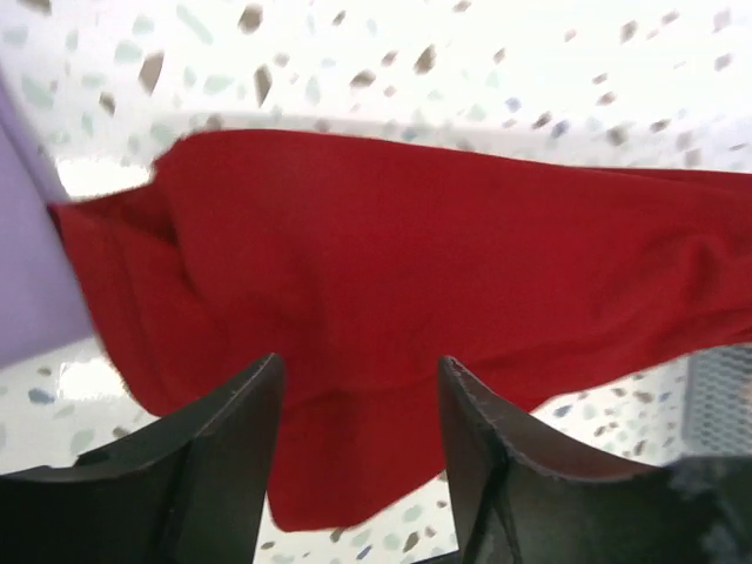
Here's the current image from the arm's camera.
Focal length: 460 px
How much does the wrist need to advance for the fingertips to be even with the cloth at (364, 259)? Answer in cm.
14.6
